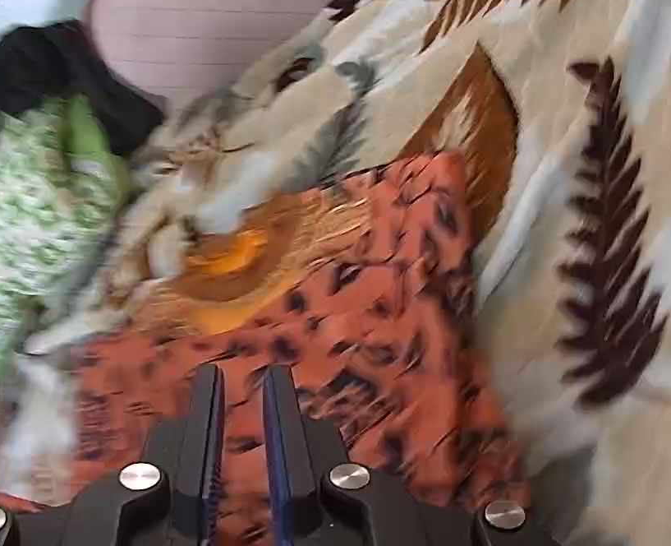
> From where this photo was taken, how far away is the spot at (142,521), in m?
around 0.070 m
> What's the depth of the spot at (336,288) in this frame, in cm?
around 34.9 cm
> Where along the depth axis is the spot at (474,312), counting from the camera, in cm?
around 28.8 cm
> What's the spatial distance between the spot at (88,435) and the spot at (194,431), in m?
around 0.451 m
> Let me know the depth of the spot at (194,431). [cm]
around 9.3 cm
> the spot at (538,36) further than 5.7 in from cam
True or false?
true
